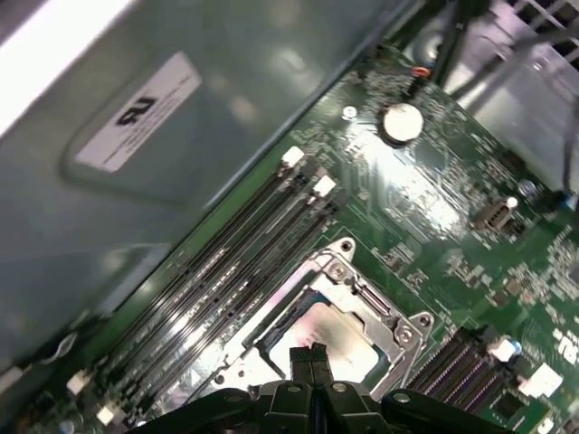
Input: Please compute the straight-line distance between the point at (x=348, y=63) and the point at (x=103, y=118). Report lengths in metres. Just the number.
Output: 0.150
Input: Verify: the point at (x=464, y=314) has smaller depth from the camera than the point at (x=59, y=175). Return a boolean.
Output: False
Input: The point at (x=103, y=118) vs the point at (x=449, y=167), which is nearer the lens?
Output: point at (x=103, y=118)
